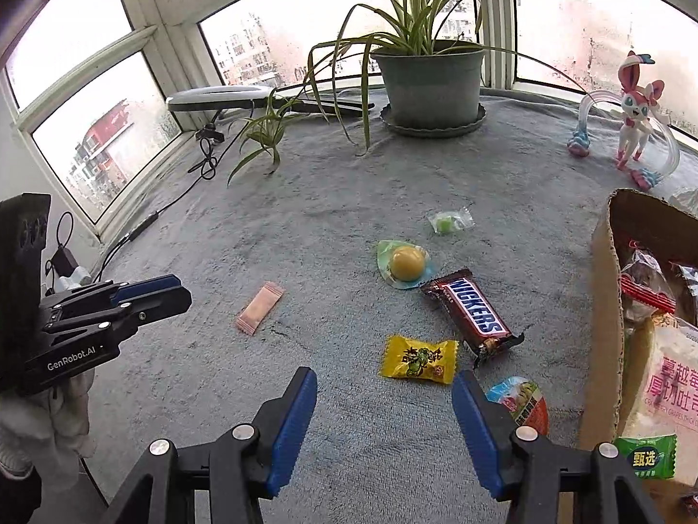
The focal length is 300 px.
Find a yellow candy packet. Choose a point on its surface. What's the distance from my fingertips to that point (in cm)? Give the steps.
Where the fingertips would meet: at (384, 381), depth ≈ 12.9 cm
Yellow candy packet: at (420, 359), depth ≈ 18.4 cm
Forward = object depth − fingertip depth = 18.4 − 12.9 = 5.5 cm
Right of the fingertips ≈ 2.3 cm
Down from the fingertips ≈ 0.2 cm
Distance = √(forward² + right² + down²) = √(5.5² + 2.3² + 0.2²) = 6.0 cm
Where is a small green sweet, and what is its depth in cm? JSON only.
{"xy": [449, 222], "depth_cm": 24.3}
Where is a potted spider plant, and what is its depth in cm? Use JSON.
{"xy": [428, 87], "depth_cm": 28.5}
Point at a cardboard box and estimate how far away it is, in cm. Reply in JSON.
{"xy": [603, 304], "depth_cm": 15.5}
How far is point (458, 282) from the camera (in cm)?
20.2
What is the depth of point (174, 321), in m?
0.25
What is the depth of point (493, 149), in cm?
31.3
